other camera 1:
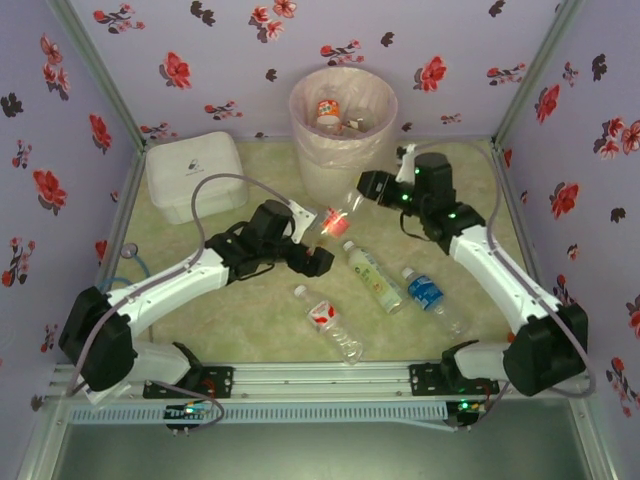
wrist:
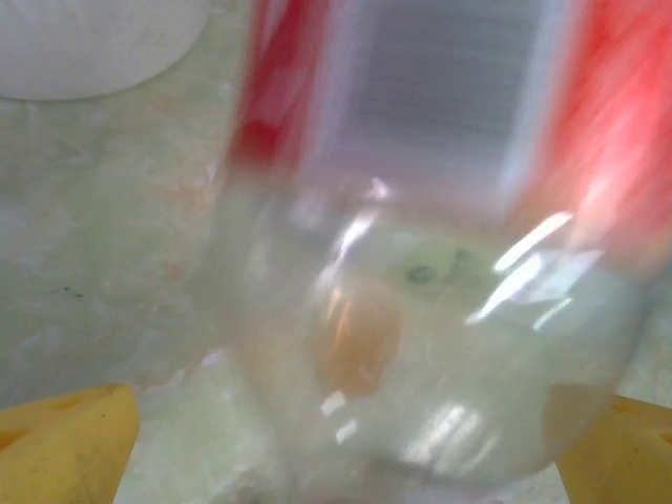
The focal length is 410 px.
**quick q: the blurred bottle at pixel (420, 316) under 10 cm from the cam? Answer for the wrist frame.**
No.

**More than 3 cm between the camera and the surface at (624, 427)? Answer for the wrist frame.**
Yes.

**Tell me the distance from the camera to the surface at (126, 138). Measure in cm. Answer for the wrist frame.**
About 26.3 cm.

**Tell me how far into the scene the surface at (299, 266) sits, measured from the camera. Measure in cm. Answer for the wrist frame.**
About 26.4 cm.

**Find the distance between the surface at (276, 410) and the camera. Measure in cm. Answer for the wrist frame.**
About 23.4 cm.

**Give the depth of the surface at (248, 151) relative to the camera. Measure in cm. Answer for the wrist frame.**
About 28.0 cm.

